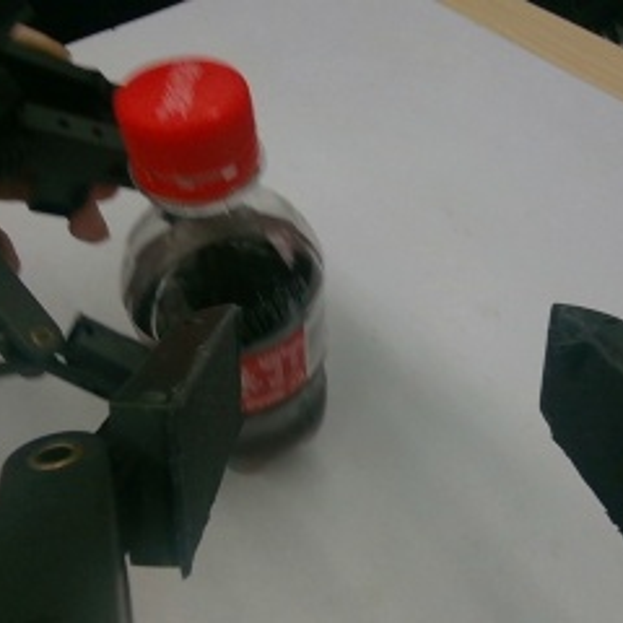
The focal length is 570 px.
The segment joining the bottle at (221, 250) and the cap at (183, 110) has a length of 38 mm.
The cap is approximately 29 mm in width.
Looking through the camera, the cap is about 119 mm away.
In camera coordinates, the bottle has a depth of 146 mm.
